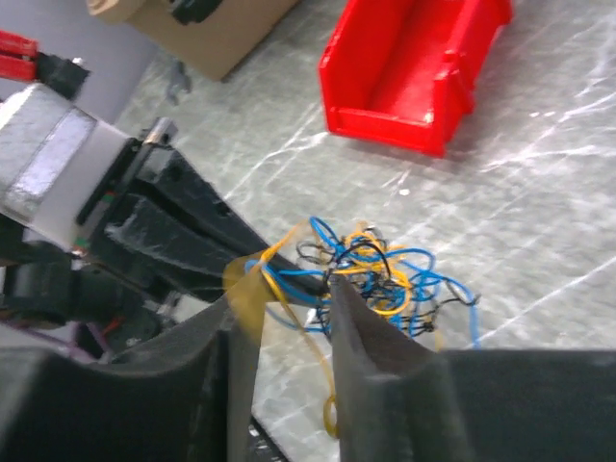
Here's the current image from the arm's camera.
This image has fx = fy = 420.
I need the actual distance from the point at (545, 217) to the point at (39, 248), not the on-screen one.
19.2 inches
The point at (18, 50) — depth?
7.6 inches
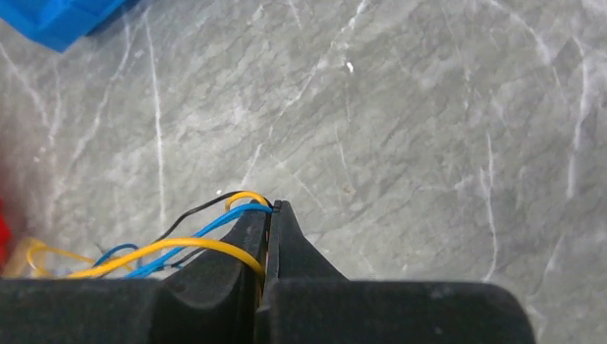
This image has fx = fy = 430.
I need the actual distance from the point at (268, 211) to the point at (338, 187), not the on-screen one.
6.5 inches
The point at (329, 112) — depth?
11.7 inches
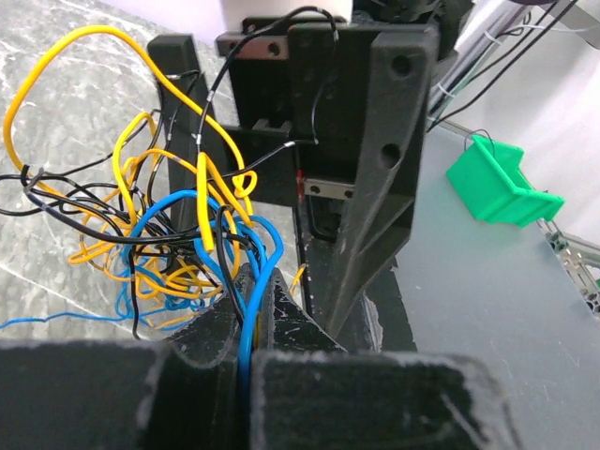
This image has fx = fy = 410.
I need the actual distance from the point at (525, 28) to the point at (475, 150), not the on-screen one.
8.3 inches
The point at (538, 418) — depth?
16.9 inches
